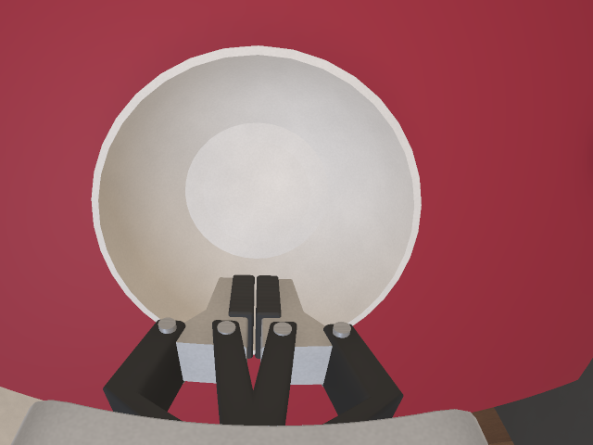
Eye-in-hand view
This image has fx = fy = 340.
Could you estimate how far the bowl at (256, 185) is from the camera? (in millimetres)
153 millimetres
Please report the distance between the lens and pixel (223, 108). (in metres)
0.130 metres
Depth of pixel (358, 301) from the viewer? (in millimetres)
144 millimetres
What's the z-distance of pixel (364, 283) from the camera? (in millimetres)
146 millimetres
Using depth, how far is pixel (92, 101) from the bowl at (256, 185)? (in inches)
3.5 inches
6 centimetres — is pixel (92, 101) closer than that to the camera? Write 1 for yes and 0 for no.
0
